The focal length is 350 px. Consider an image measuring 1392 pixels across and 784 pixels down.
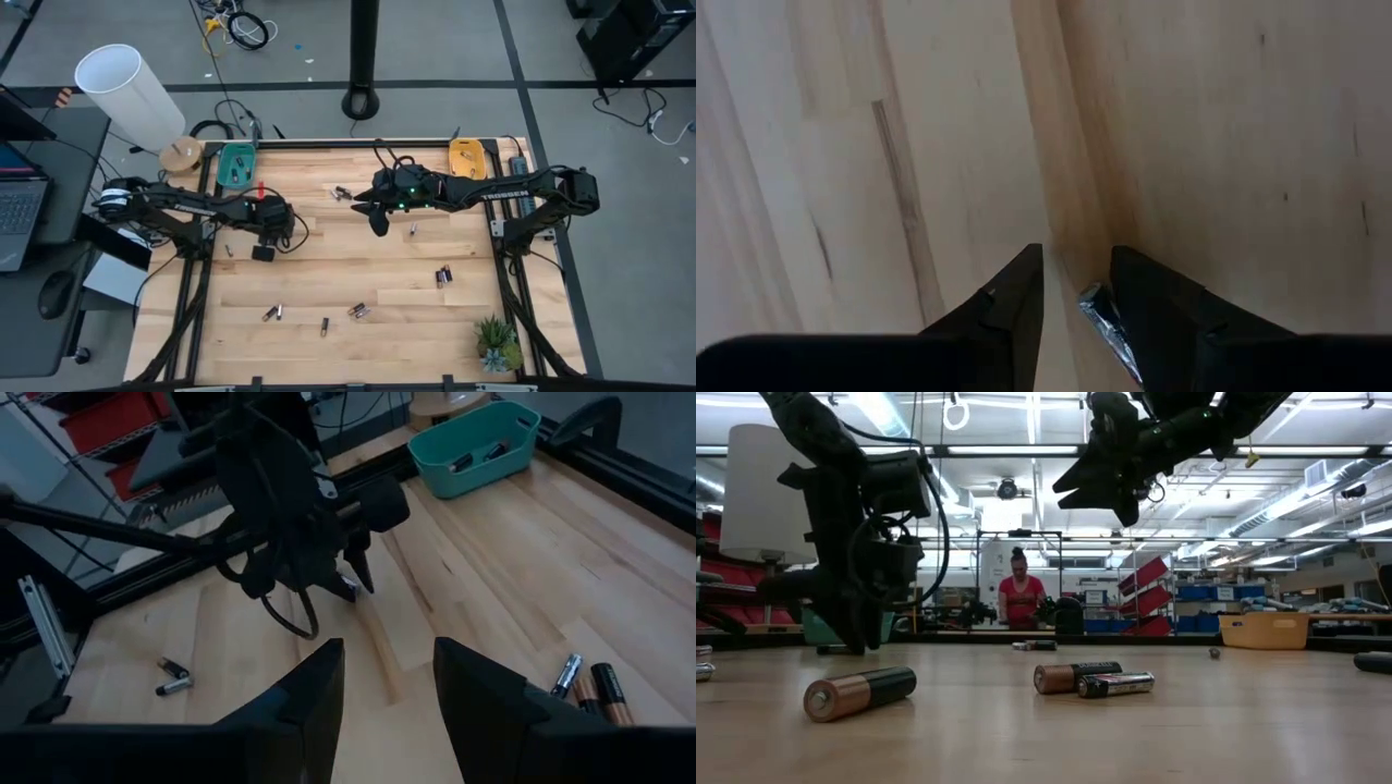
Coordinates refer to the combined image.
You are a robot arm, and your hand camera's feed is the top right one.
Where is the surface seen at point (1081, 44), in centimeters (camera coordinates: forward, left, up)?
(9.3, -0.9, 4.1)

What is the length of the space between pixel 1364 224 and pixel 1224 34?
0.193 feet

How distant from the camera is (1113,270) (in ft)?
0.333

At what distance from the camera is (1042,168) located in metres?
0.102

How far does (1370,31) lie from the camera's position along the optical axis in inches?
3.12

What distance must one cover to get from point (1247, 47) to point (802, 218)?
0.486ft

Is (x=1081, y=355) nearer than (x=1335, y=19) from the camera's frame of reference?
No

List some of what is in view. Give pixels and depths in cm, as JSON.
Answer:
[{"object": "silvery battery", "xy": [1101, 319], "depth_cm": 10.3}]

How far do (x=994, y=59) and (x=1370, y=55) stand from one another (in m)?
0.091

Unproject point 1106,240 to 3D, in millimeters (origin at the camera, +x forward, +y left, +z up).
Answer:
(102, -17, -12)

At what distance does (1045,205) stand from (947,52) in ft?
0.172

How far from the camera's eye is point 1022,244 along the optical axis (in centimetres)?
10.8

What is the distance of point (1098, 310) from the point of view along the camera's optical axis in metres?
0.103

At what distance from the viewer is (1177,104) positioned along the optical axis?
9.1cm

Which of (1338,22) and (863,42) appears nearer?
(1338,22)

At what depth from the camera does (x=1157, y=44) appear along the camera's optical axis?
0.089 meters

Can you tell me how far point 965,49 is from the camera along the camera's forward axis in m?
0.100
